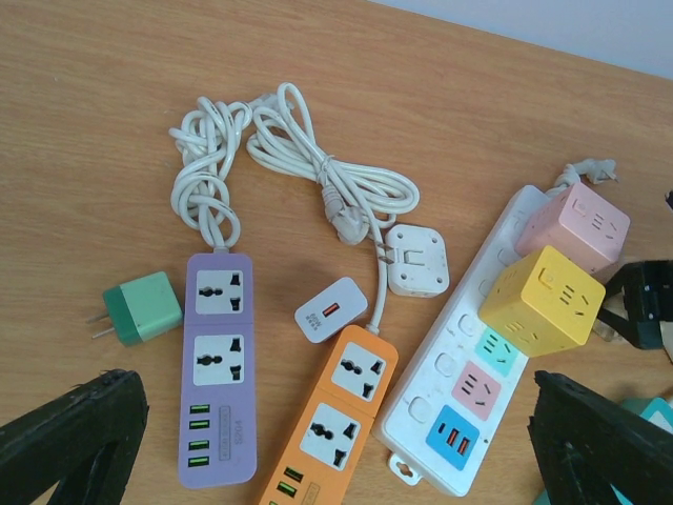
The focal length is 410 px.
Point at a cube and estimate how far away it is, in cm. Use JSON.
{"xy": [580, 223], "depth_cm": 34.1}
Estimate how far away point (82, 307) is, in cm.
30.5
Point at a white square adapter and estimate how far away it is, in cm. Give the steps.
Location: (332, 309)
Edge pixels: (303, 330), (360, 289)
Apparent size = √((360 − 303)² + (330 − 289)²) = 70 px
True size ≈ 5.0 cm
Depth = focal length × true size / apparent size = 410 × 5.0 / 70 = 29.3 cm
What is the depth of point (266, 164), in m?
0.387
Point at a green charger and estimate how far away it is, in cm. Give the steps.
Location: (143, 307)
Edge pixels: (123, 283), (143, 341)
Apparent size = √((143 − 123)² + (341 − 283)²) = 61 px
True size ≈ 4.4 cm
Depth = focal length × true size / apparent size = 410 × 4.4 / 61 = 29.6 cm
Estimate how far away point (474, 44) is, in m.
0.558
